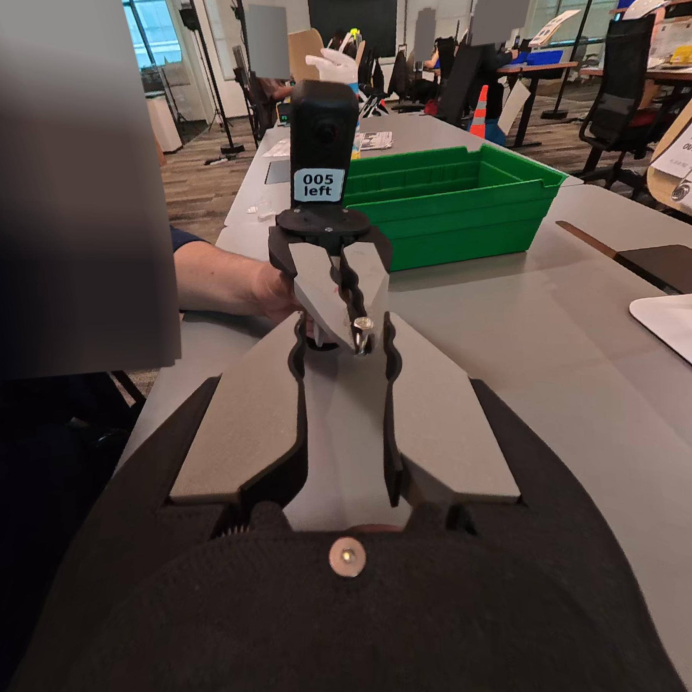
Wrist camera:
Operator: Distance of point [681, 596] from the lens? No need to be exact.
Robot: 0.17m
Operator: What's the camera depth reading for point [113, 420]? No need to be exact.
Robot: 0.33m
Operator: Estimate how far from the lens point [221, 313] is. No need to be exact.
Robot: 0.40m
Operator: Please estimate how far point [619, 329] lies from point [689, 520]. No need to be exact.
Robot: 0.19m
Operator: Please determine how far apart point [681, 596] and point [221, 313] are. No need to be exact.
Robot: 0.45m
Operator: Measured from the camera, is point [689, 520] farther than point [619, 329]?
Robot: no
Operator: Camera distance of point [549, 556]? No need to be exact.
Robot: 0.05m
